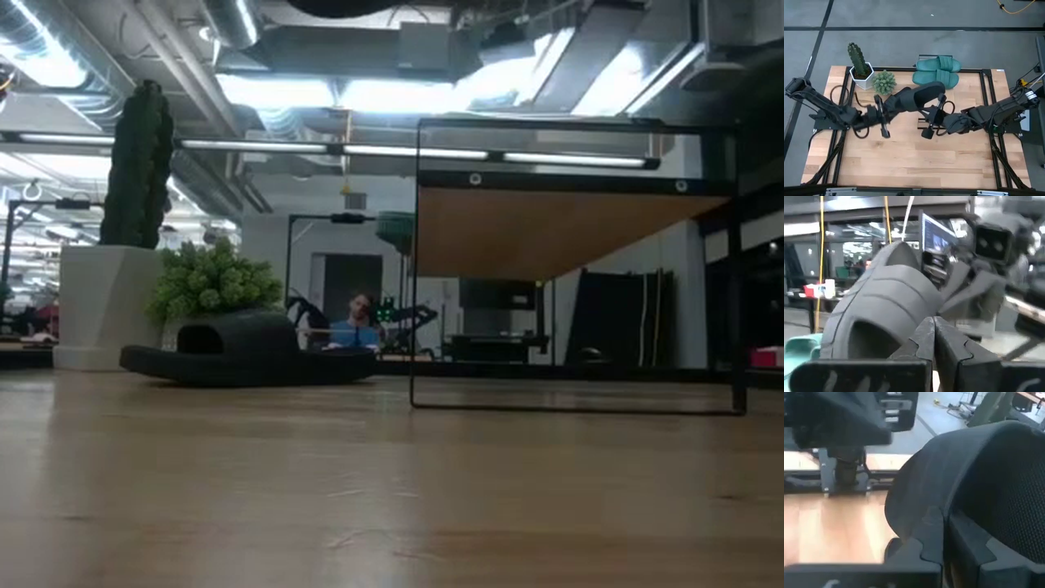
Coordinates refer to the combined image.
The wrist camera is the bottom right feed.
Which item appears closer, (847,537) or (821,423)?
(821,423)

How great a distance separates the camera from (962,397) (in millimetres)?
4463

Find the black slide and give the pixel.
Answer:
(929, 510)

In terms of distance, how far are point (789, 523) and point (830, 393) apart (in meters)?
0.417

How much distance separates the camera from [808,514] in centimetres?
52.8

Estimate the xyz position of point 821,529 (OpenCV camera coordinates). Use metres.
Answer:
(-0.205, 0.087, 0.505)

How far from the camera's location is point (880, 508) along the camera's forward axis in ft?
1.999

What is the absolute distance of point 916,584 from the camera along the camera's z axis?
0.118 feet

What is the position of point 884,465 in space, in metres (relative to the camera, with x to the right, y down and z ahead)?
(-0.098, -0.081, 0.751)

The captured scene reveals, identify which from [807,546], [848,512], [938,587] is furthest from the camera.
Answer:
[848,512]

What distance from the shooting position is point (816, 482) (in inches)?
23.20

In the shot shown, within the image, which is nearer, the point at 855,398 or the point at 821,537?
the point at 855,398

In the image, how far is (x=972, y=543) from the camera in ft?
0.226

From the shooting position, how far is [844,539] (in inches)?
19.69

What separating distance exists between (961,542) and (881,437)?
104 millimetres

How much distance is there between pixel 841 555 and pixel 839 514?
11.6 centimetres

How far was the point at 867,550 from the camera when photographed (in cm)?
49.5

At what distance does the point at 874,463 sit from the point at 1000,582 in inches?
28.51
